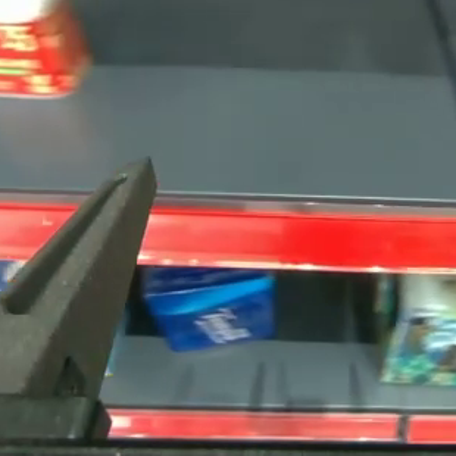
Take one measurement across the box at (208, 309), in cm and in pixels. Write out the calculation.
Actual span ~ 14.9 cm
Opposite edges: (150, 309), (272, 309)
Apparent span = 272 - 150 = 122 px
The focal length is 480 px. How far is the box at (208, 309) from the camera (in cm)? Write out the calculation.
Depth = focal length * actual span / apparent span = 480 * 14.9 / 122 = 58.6 cm
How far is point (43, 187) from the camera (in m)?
0.306
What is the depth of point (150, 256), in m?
0.309
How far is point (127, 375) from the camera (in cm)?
64.2
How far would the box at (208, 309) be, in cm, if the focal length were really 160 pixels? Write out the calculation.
Depth = focal length * actual span / apparent span = 160 * 14.9 / 122 = 19.5 cm
